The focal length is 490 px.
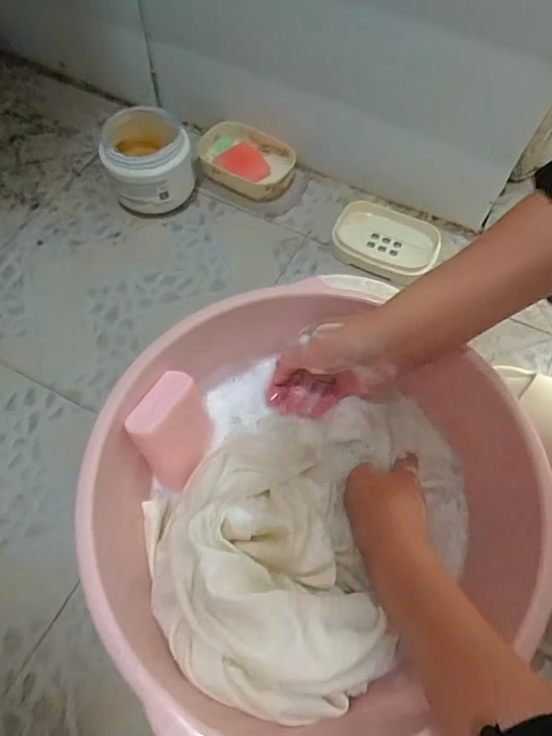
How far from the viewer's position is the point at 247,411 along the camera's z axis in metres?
0.432

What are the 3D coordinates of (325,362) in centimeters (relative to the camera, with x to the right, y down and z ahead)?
(3.6, -0.4, 35.8)

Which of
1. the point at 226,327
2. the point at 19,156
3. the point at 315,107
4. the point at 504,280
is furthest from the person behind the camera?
the point at 19,156

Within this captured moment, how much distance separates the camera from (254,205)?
2.004 feet

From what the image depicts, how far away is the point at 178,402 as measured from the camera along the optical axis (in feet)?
1.175

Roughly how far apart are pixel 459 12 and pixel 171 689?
0.566 metres

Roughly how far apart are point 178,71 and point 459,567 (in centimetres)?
63.8

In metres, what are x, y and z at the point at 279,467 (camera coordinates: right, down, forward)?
(0.003, 0.076, 0.370)

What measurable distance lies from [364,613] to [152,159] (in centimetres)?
48.1

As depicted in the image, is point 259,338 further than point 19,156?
No

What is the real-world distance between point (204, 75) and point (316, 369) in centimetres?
45.0

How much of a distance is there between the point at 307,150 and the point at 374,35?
0.153 meters

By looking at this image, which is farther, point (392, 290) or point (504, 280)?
point (392, 290)

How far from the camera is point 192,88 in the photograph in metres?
0.636

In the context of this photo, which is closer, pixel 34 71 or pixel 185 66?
pixel 185 66

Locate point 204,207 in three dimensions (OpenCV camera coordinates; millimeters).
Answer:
(-90, -200, 609)

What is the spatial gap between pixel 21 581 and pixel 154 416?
0.196 meters

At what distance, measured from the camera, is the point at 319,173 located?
0.634 m

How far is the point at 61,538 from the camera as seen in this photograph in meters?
0.418

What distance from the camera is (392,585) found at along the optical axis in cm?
27.0

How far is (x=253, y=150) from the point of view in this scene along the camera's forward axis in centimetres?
62.2

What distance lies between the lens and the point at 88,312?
0.534 m

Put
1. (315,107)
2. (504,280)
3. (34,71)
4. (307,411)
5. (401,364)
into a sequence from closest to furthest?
(504,280)
(401,364)
(307,411)
(315,107)
(34,71)
